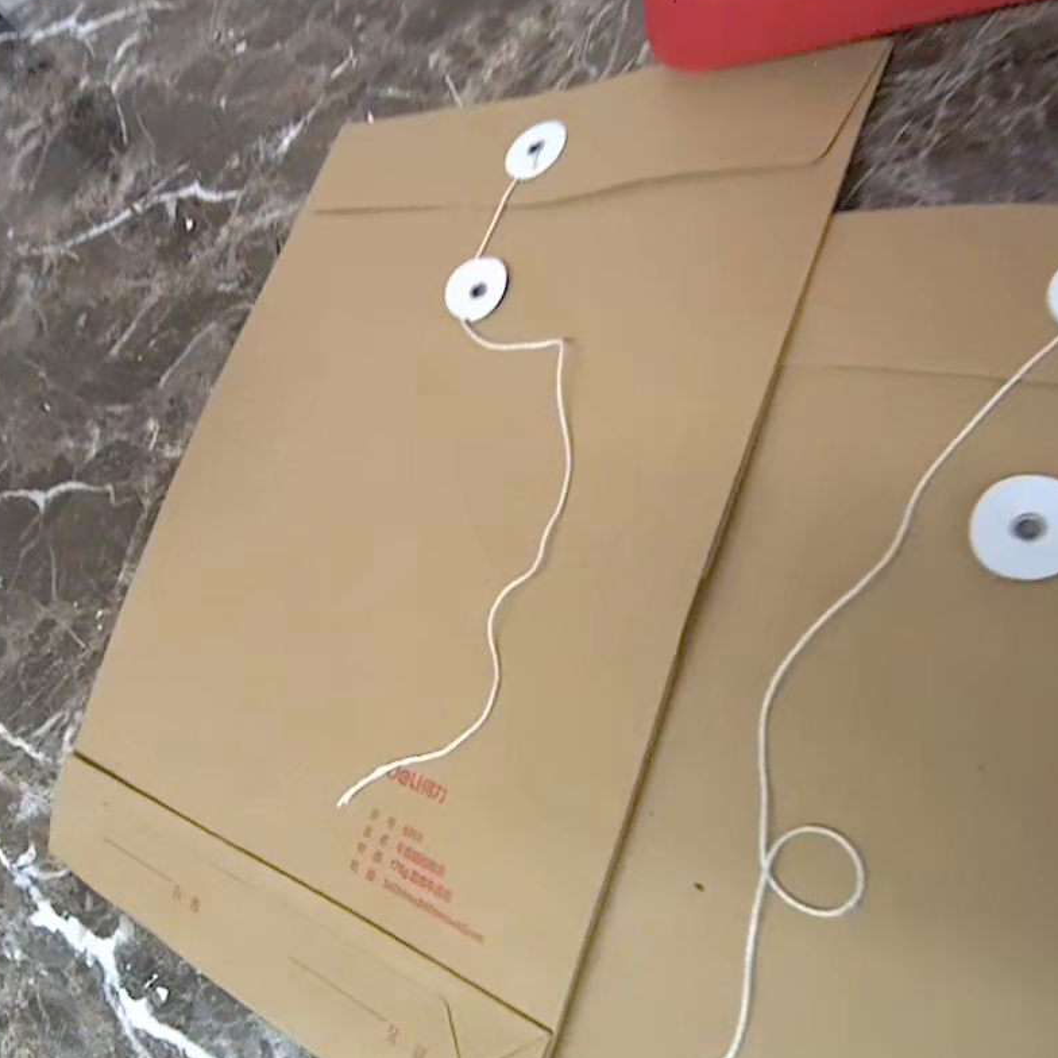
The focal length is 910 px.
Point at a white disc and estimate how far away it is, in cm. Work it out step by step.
Location: (1033, 522)
Edges: (1032, 475), (1032, 580)
Size in pixels = 580 − 475 = 105 px
Real size ≈ 2.5 cm
Depth = focal length × real size ÷ size in pixels = 910 × 2.5 ÷ 105 = 21.7 cm
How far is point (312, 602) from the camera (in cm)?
33.6
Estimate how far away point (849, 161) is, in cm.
27.6
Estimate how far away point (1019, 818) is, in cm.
20.3
